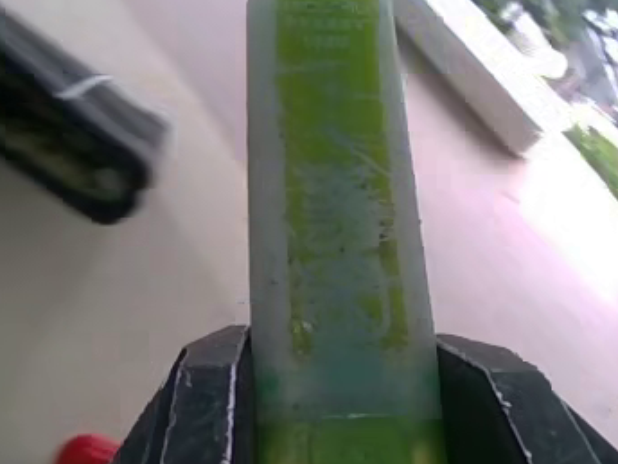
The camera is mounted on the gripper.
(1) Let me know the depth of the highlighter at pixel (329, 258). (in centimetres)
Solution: The camera is 9.4 centimetres from the highlighter at pixel (329, 258).
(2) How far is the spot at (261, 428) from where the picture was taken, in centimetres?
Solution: Maybe 8.3 centimetres.
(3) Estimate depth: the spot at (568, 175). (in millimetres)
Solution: About 531 millimetres.
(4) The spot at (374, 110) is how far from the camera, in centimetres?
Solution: Looks like 10.7 centimetres.
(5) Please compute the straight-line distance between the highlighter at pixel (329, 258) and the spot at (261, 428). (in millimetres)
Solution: I'd say 24 millimetres.
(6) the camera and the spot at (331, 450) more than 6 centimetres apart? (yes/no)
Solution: Yes.
